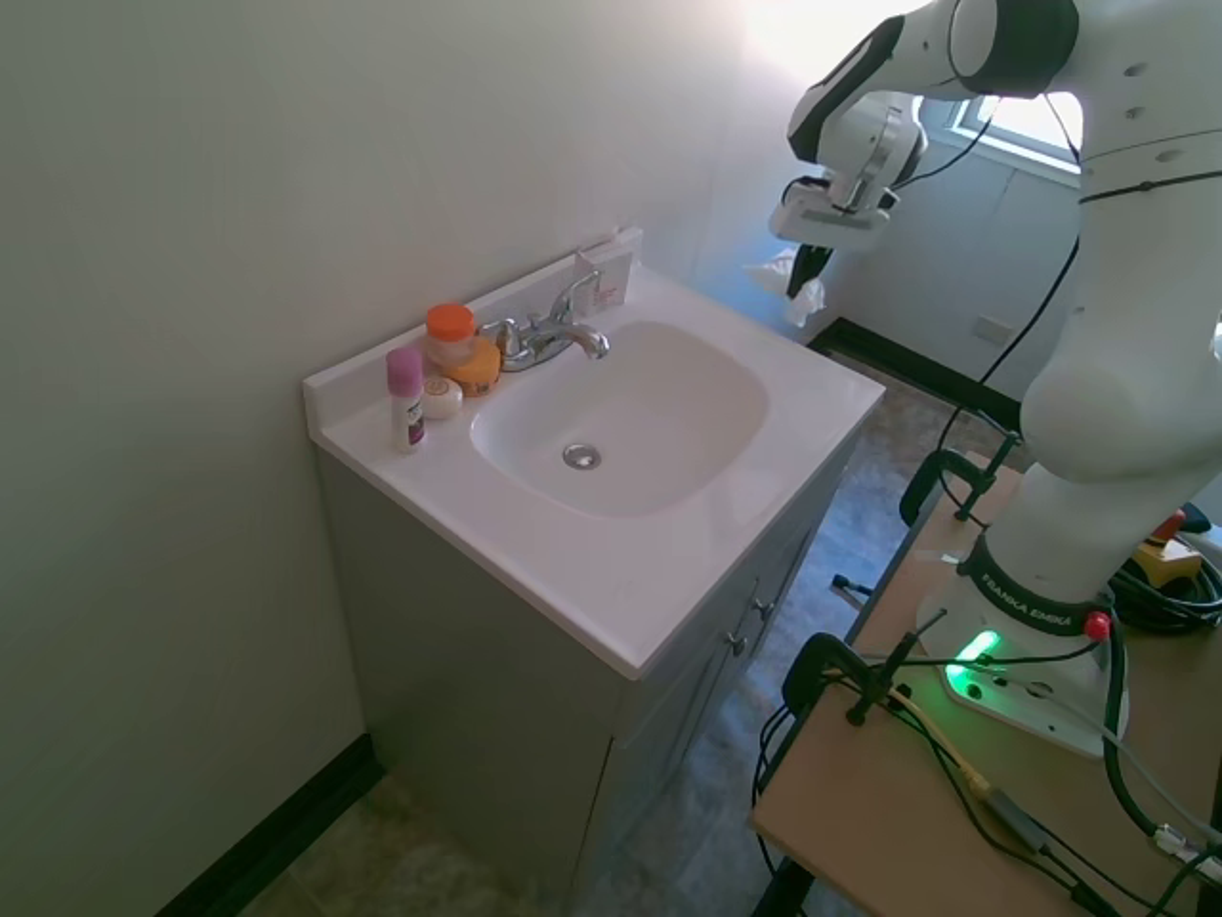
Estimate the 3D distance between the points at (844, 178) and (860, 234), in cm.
11.9
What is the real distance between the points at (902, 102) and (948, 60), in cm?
23.3
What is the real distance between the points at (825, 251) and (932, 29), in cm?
43.3
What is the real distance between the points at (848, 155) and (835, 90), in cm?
10.2
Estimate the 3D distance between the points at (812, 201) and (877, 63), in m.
0.289
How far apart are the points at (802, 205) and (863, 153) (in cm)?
14.3
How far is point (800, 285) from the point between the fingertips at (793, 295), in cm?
2.6
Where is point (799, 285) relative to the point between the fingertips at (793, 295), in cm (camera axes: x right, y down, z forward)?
0.3, -1.0, -2.4
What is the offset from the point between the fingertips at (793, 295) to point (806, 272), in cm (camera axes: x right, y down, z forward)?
1.2, -2.9, -3.8
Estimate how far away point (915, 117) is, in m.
0.982
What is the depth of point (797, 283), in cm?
121.9
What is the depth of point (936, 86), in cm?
80.9
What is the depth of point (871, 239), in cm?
119.5
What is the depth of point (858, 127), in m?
0.965
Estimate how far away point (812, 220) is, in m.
1.136
